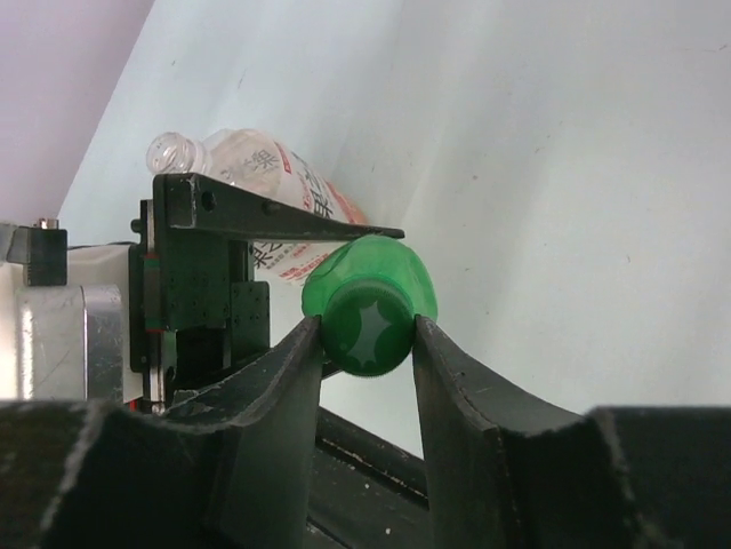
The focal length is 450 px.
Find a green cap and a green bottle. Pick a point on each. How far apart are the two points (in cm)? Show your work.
Green cap: at (369, 326), depth ≈ 13.5 cm
Green bottle: at (369, 291), depth ≈ 13.4 cm
Difference in the image plane ≈ 1.1 cm
Depth difference = 13.5 - 13.4 = 0.1 cm
Straight-line distance = √(difference in the image plane² + depth difference²) = √(1.1² + 0.1²) = 1.1 cm
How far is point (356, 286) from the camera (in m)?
0.14
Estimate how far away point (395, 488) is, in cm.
37.5
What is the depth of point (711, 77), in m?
0.35
